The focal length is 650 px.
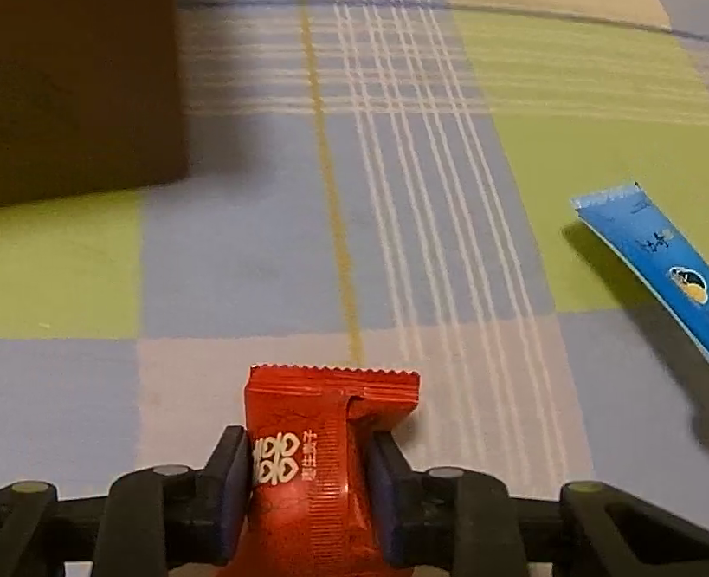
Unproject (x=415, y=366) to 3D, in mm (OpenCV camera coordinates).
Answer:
(19, 25, 204)

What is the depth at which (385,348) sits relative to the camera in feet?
0.675

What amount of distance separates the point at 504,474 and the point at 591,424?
0.121 feet

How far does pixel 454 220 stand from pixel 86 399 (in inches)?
5.57

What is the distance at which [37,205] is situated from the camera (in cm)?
21.1

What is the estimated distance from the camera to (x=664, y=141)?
274 mm

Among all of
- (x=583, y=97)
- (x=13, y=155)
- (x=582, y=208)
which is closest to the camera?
(x=13, y=155)

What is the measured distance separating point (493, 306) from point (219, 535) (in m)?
0.145

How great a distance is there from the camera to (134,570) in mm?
70

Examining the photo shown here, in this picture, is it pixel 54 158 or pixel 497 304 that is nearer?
pixel 54 158

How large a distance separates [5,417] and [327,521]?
0.114 meters

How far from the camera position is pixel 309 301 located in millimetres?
210

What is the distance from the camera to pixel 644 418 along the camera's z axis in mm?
206

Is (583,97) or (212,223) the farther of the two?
(583,97)

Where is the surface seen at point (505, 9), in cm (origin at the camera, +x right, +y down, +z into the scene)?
(7.8, -14.2, 30.2)

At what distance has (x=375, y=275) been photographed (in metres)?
0.218

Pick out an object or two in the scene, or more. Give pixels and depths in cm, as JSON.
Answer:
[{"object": "checked tablecloth", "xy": [415, 102], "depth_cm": 26.0}, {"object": "red candy packet", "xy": [317, 482], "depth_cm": 12.8}]

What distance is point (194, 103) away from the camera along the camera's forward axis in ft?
0.800
